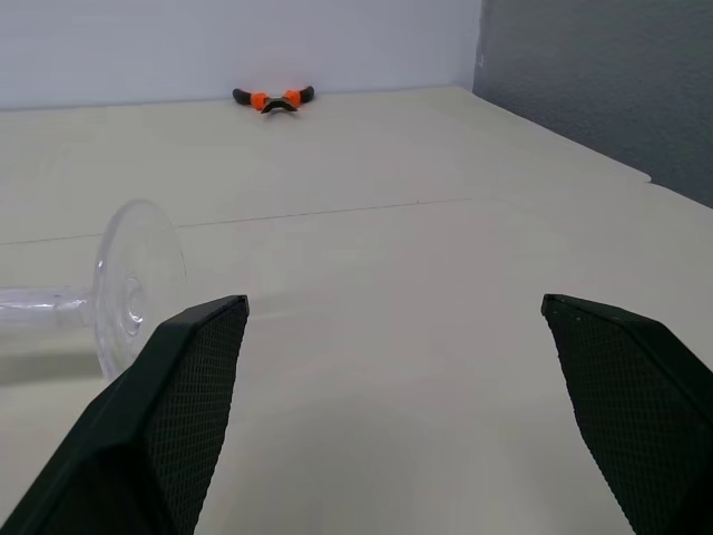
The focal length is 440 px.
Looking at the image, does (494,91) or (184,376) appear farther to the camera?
(494,91)

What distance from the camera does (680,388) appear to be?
6.1cm

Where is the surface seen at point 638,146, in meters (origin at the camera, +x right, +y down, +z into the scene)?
(0.308, -0.130, 0.467)

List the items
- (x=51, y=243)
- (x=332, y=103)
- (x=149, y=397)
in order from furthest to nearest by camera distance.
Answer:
(x=332, y=103), (x=51, y=243), (x=149, y=397)

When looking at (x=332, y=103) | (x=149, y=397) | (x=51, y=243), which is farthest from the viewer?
(x=332, y=103)

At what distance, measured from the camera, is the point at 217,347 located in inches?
3.22

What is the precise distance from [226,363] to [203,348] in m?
0.014

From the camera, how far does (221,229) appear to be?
30.5 centimetres

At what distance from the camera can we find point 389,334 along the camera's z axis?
21.0 cm

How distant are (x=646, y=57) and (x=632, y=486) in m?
0.508

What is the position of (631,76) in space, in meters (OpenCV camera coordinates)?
(0.293, -0.201, 0.456)

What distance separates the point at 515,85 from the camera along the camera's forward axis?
0.629m

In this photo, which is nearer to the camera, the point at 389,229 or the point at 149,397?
the point at 149,397

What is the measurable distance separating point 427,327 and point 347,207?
0.150 meters

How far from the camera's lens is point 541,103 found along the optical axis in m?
0.585

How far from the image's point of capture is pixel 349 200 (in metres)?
0.350

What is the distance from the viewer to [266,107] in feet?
1.863

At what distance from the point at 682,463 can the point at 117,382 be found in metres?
0.081

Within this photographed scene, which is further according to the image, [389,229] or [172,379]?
[389,229]

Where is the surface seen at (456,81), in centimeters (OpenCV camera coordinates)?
(16.6, -29.5, 69.5)

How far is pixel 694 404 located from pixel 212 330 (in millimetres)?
75

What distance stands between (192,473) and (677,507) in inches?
2.81

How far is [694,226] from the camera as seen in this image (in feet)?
1.040
